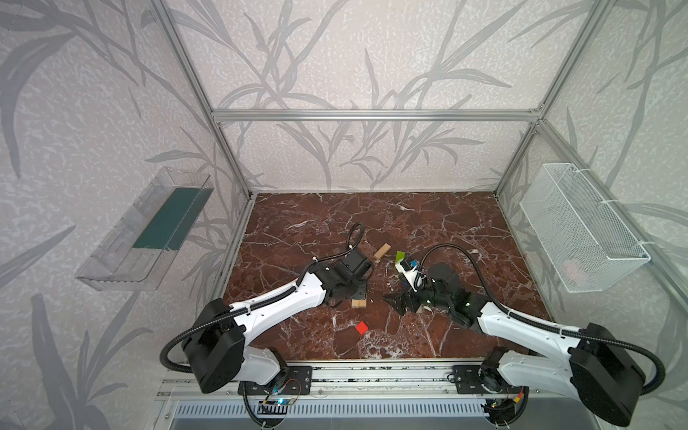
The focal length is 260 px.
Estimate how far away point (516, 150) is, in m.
1.102
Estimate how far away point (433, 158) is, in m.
1.152
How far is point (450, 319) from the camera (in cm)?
63.3
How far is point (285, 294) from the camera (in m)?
0.500
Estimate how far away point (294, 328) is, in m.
0.850
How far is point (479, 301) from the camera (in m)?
0.619
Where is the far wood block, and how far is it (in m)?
(383, 249), 1.027 m
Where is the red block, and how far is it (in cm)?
(362, 327), 84.7 cm
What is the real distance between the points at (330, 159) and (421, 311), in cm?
70.9
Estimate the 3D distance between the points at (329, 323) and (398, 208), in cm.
57.1
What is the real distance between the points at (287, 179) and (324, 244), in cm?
38.3
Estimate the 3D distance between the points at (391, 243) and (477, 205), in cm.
45.5
